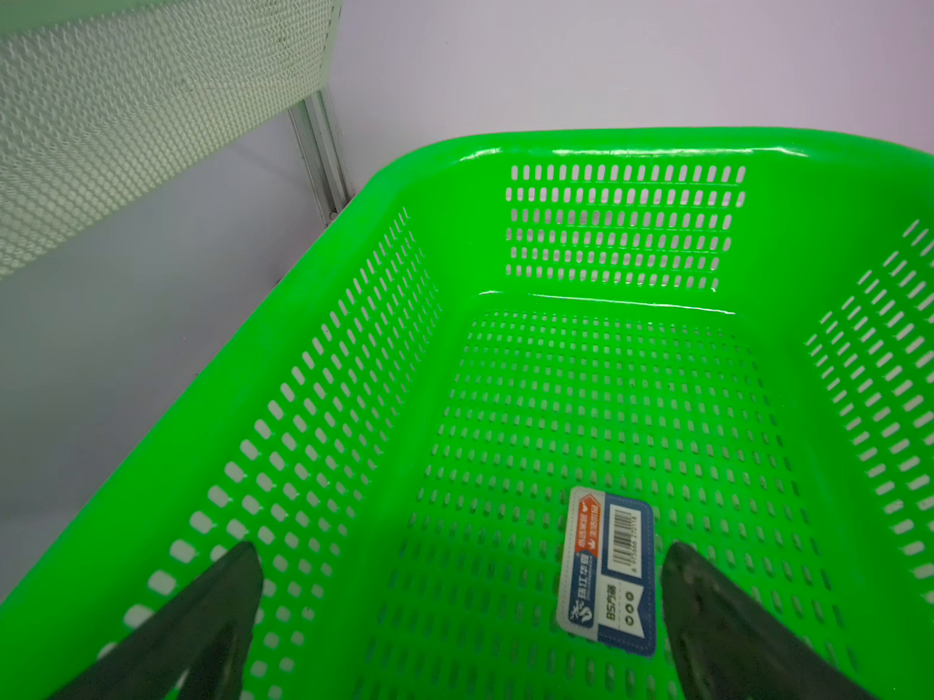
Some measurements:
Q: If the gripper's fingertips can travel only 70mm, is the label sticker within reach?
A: no
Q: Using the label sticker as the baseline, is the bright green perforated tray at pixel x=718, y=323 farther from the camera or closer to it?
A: farther
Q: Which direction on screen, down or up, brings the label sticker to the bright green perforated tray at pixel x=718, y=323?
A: up
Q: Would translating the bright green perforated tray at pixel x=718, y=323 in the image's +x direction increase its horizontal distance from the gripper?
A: yes
